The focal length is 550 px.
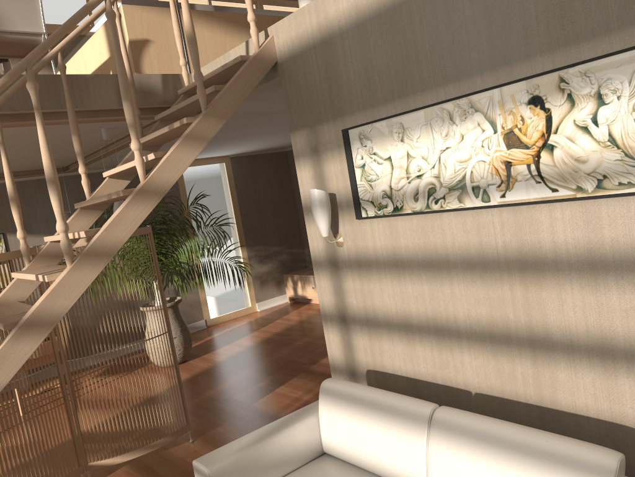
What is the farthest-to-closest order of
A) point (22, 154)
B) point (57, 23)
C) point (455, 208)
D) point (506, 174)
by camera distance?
point (57, 23), point (22, 154), point (455, 208), point (506, 174)

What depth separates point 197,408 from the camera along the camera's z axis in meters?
4.79

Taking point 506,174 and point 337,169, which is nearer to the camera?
point 506,174

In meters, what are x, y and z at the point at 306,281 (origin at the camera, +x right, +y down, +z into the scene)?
(-0.17, 0.64, 8.21)

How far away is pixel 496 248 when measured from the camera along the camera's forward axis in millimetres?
2366

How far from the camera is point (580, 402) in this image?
86.7 inches

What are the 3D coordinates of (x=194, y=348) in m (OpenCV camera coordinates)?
(-1.53, 1.37, 6.84)

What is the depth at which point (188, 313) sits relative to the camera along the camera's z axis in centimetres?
775

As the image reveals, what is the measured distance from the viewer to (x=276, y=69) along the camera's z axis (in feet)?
10.8

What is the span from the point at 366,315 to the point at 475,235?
0.91 metres

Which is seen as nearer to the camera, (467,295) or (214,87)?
(467,295)

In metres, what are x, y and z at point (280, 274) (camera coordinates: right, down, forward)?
(-0.59, 0.57, 8.74)

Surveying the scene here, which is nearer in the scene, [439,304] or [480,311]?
[480,311]

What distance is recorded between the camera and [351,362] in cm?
328

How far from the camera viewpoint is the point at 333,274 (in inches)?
128

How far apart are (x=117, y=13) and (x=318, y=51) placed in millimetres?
1547

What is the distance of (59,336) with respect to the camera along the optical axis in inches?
143

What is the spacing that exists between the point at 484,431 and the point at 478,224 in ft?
2.83

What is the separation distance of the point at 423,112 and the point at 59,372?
112 inches

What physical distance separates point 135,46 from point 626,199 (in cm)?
429

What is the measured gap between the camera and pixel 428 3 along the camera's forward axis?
240 centimetres

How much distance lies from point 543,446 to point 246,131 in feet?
14.8

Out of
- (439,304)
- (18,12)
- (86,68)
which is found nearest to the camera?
(439,304)
